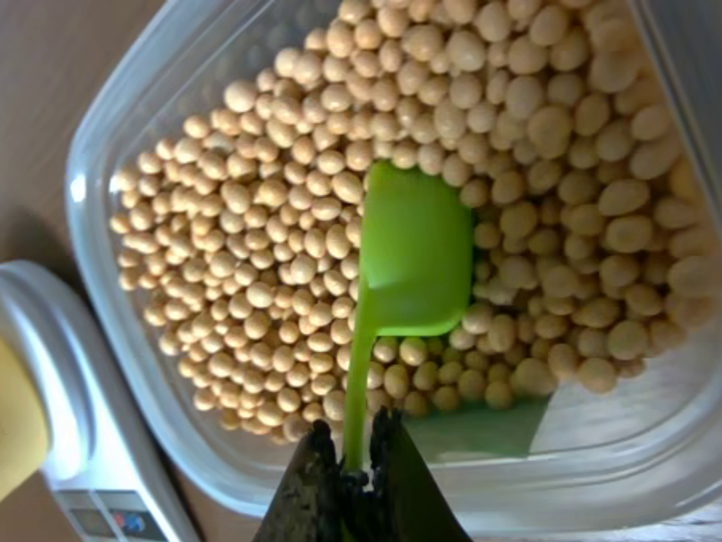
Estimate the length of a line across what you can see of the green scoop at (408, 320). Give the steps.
True size ≈ 2.1 cm
Edges: (356, 315), (458, 325)
Apparent size = √((458 - 356)² + (325 - 315)²) = 102 px
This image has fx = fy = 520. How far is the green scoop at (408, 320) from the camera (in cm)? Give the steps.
Distance from the camera = focal length × true size / apparent size = 520 × 2.1 / 102 = 10.7 cm
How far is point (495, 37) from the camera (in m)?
0.089
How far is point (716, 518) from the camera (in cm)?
14.1
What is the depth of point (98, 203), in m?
0.147
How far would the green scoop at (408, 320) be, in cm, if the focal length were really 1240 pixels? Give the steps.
Distance from the camera = focal length × true size / apparent size = 1240 × 2.1 / 102 = 25.5 cm
